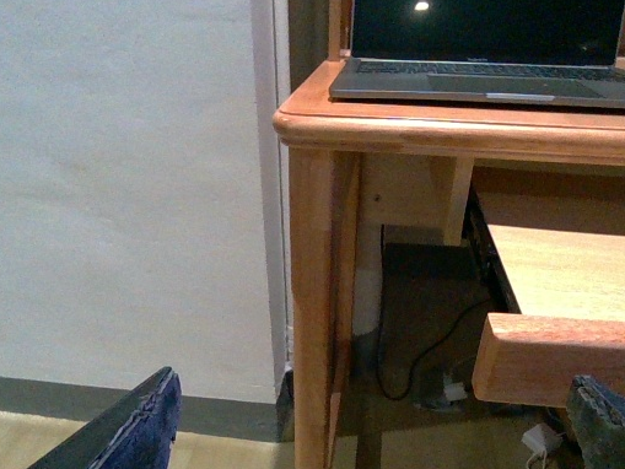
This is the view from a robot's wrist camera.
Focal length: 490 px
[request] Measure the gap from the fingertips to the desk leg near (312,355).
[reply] 40.5 centimetres.
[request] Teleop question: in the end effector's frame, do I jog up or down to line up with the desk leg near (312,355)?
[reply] Down.
